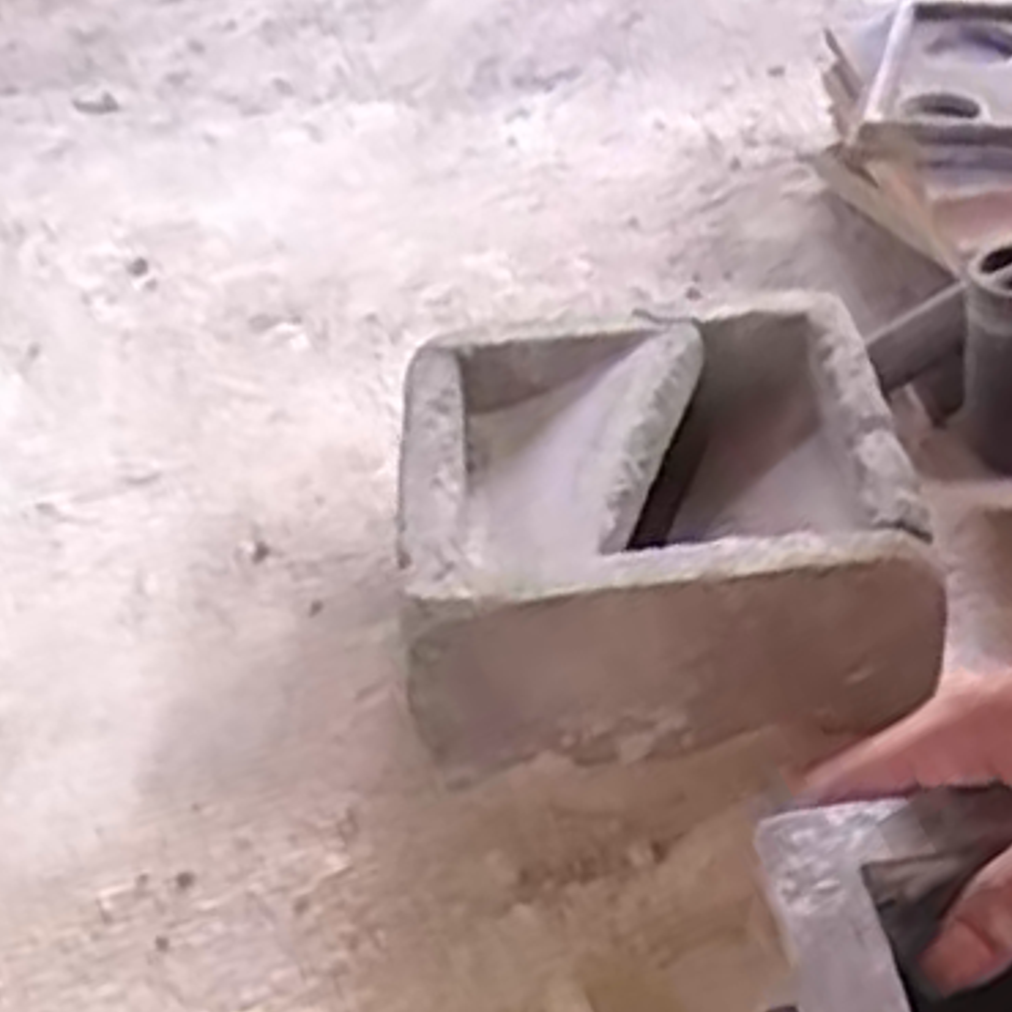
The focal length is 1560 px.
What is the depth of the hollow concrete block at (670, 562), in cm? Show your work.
Opposite edges: (394, 545), (935, 548)
Real size ≈ 22.8 cm
Size in pixels = √((935 - 394)² + (548 - 545)²) = 541 px
Depth = focal length · real size / size in pixels = 1560 · 22.8 / 541 = 65.7 cm
